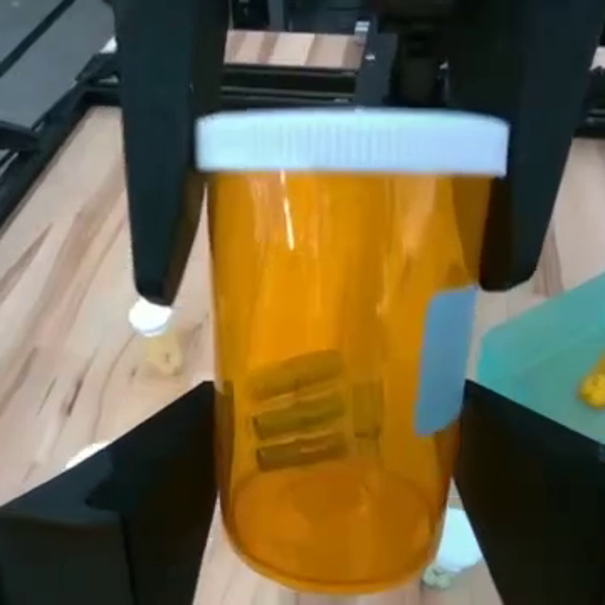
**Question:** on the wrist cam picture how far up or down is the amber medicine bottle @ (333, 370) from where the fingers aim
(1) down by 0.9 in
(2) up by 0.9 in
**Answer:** 2

